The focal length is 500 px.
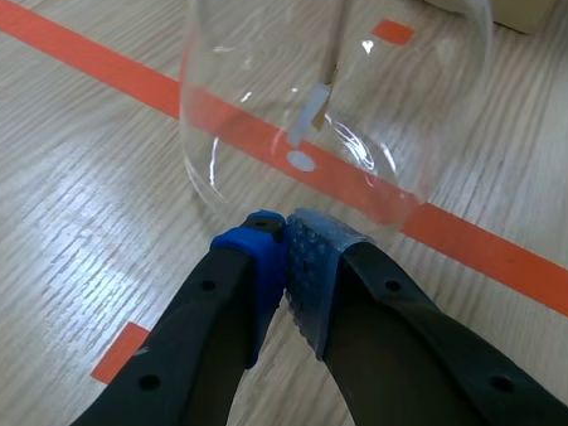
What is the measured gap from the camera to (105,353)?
0.483 ft

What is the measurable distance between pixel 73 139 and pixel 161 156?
37 mm

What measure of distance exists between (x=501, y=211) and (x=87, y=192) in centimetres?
16.3

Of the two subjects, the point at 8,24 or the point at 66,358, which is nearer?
the point at 66,358

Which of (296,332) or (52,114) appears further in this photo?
(52,114)

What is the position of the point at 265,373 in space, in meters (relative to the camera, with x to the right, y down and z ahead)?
(-0.006, 0.049, 0.152)

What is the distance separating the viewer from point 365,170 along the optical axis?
20.7 cm

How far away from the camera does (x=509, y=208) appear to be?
0.675ft

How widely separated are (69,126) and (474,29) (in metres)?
0.221

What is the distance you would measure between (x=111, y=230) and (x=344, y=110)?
0.116 meters

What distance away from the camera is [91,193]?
7.09 inches

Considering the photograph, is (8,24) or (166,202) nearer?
(166,202)

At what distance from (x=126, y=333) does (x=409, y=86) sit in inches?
6.85

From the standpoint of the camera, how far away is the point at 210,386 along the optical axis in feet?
0.245

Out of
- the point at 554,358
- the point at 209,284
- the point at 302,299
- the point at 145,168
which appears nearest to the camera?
the point at 209,284

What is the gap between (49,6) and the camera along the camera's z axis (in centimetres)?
24.2

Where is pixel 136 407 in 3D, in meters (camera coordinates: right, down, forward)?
(-0.018, 0.024, 0.060)

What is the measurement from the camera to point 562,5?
30.9 centimetres

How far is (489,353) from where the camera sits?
0.073 m

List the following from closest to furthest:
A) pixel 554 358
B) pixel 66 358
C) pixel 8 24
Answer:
pixel 66 358, pixel 554 358, pixel 8 24

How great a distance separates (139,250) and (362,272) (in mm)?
100

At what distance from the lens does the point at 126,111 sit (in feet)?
0.677

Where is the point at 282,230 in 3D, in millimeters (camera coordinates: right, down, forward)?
(0, 4, 119)
